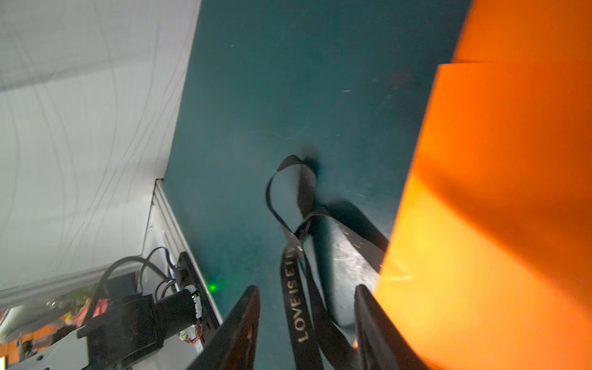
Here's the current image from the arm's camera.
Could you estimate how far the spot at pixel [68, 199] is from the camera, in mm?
Depth: 457 mm.

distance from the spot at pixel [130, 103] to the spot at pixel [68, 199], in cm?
Somewhere around 25.4 cm.

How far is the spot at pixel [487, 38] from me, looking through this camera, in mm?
Looks like 117 mm.

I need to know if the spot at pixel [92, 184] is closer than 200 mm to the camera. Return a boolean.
false

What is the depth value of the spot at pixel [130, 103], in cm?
It's roughly 41.5 cm from the lens.

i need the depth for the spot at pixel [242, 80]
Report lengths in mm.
I'd say 301 mm.

